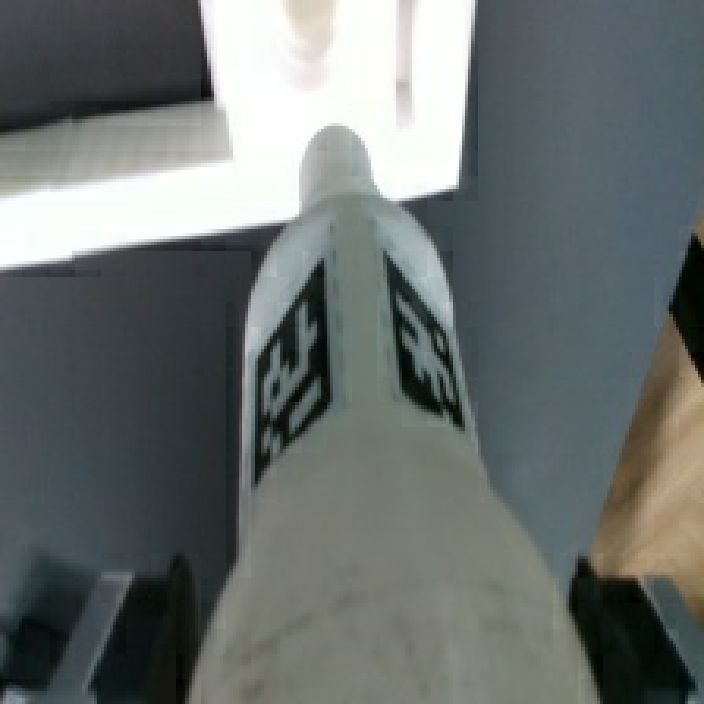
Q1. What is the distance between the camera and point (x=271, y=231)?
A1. Around 25.8 cm

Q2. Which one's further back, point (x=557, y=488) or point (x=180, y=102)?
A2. Point (x=557, y=488)

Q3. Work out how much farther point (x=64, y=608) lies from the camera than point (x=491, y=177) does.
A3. Around 12.2 cm

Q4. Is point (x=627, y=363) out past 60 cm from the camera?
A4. No

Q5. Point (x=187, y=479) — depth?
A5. Around 33.4 cm

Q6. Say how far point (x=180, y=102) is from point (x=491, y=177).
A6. Around 15.4 cm

